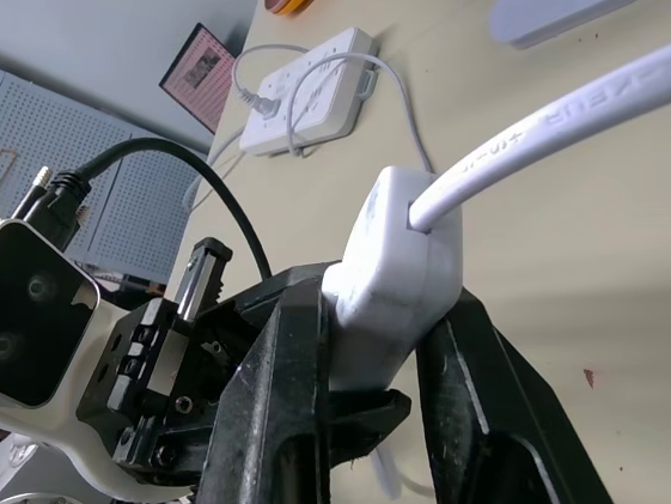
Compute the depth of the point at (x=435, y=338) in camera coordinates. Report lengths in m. 0.073m
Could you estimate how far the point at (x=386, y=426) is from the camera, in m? 0.096m
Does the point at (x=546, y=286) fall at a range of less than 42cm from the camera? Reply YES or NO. YES
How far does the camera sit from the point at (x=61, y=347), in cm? 13.9cm
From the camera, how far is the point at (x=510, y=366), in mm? 66mm
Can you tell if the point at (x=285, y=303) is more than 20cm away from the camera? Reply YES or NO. NO
